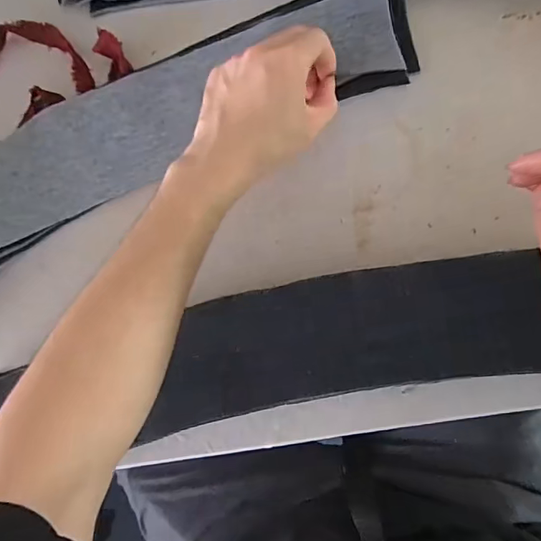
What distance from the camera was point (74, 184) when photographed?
0.40 m

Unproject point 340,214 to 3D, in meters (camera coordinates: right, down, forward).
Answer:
(0.056, -0.045, 0.390)

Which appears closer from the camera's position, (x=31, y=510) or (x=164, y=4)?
(x=31, y=510)

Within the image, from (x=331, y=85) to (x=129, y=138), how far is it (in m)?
0.17

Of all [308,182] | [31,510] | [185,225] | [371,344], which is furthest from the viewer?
[308,182]

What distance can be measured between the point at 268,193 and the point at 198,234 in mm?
126

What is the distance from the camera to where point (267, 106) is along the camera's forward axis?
0.996 feet

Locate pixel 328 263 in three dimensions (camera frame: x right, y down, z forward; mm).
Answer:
(46, -6, 390)

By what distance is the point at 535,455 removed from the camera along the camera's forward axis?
419 mm

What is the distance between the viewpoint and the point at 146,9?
0.40m

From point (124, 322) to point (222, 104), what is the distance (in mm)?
158

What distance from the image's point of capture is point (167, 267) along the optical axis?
27.9cm

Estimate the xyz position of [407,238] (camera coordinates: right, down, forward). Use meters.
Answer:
(0.108, -0.025, 0.380)

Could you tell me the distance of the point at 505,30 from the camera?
37.0 centimetres

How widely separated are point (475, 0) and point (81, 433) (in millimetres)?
409

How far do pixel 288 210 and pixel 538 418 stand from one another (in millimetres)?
286

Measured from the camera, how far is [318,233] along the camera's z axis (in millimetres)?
393

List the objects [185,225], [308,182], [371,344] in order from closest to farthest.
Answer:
[185,225]
[371,344]
[308,182]

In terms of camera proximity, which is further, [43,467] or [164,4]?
[164,4]

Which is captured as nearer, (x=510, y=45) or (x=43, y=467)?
(x=43, y=467)

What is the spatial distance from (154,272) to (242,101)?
0.13 m

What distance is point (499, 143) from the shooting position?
37.0 cm

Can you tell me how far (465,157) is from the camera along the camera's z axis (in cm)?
37.4
